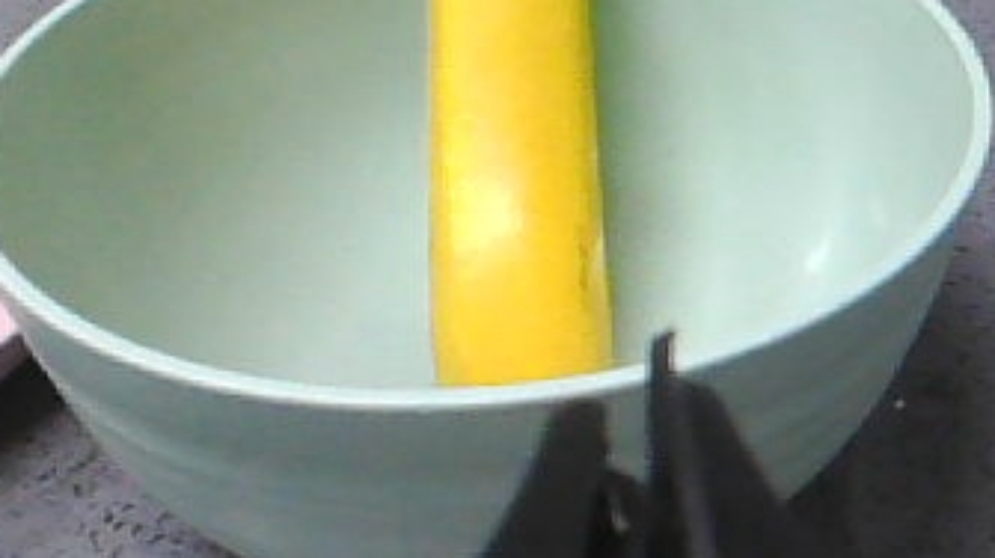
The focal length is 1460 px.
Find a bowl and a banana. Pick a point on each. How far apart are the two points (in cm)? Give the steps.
Bowl: at (209, 129), depth ≈ 35.2 cm
Banana: at (518, 99), depth ≈ 33.0 cm
Offset across the image ≈ 7.6 cm
Depth offset = 35.2 - 33.0 = 2.2 cm
Distance = √(offset across the image² + depth offset²) = √(7.6² + 2.2²) = 7.9 cm
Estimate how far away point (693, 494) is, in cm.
9.4
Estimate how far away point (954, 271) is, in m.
0.395
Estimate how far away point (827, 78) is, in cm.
34.9
